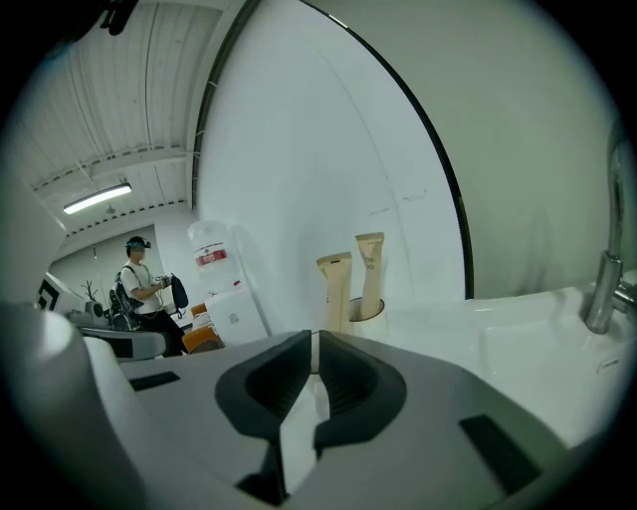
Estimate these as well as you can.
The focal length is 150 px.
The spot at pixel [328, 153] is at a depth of 30.6 cm.
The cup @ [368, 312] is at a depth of 23.1 cm.
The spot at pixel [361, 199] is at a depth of 28.8 cm.
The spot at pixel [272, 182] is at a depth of 48.8 cm.
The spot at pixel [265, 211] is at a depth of 56.9 cm.
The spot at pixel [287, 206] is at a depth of 46.1 cm.
